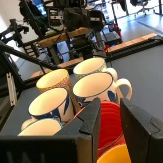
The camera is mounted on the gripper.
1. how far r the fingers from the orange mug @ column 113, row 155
96 millimeters.
